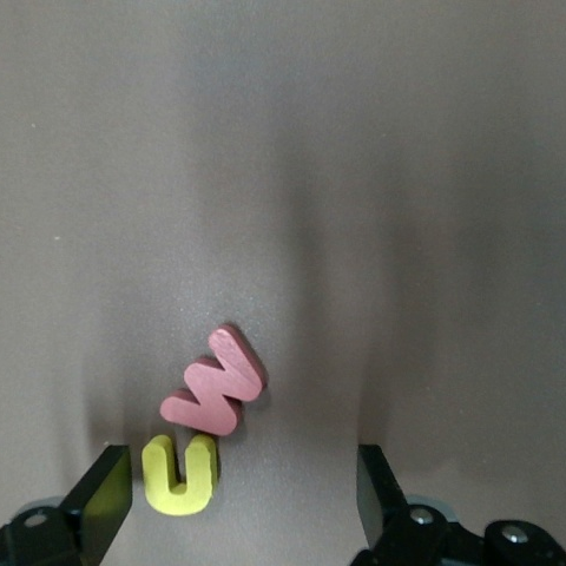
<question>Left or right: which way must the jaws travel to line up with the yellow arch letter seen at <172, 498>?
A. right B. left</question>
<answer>B.</answer>
